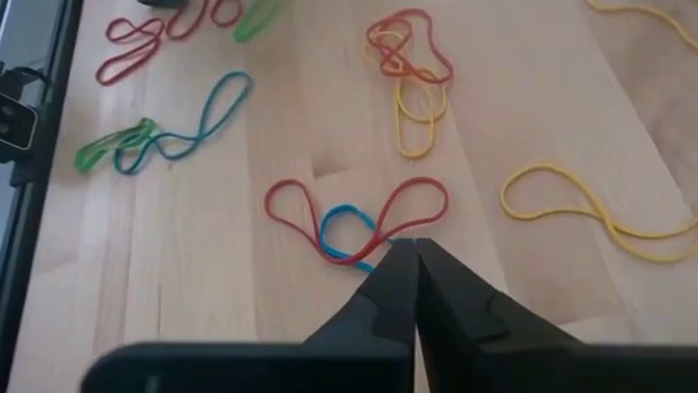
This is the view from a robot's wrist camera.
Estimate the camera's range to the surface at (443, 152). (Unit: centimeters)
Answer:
About 24.5 cm.
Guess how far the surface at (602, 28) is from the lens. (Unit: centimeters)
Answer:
About 24.2 cm.
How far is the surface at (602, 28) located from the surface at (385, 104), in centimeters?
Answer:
About 13.8 cm.
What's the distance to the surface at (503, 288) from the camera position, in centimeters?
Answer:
About 20.4 cm.
